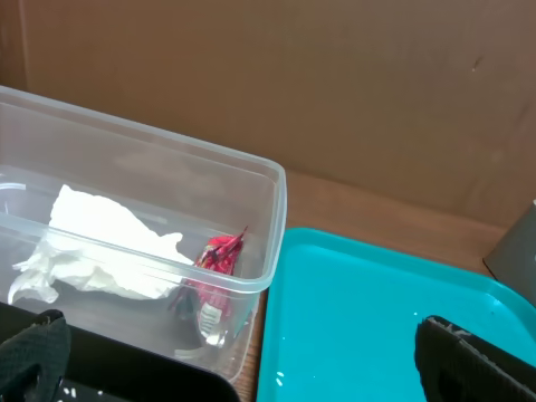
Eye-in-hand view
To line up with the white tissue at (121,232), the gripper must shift left.
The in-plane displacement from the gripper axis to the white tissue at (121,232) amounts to 108 millimeters left and 91 millimeters down.
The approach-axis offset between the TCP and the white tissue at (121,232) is 201 millimeters.
